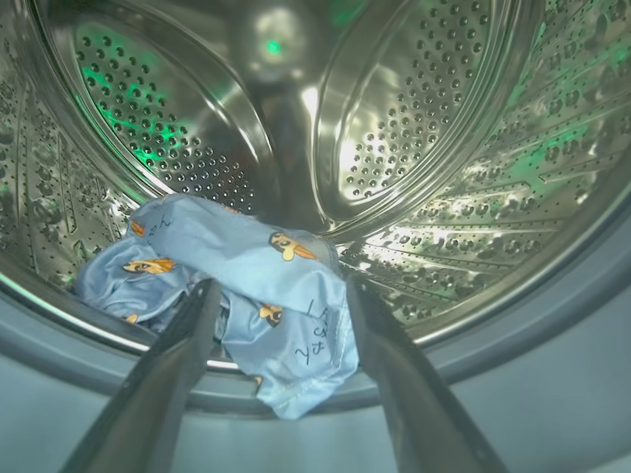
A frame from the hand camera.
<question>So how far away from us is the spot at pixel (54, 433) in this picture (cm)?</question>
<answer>roughly 12 cm</answer>
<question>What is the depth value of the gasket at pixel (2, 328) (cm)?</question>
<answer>roughly 13 cm</answer>
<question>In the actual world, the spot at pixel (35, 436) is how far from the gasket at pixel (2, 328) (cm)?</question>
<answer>roughly 5 cm</answer>
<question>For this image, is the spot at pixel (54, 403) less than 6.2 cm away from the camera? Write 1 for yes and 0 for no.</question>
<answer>0</answer>
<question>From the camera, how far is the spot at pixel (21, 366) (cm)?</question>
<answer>roughly 13 cm</answer>
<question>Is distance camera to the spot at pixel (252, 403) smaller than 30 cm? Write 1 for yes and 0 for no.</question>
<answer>1</answer>
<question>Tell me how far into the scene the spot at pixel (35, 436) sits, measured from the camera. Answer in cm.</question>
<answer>roughly 11 cm</answer>
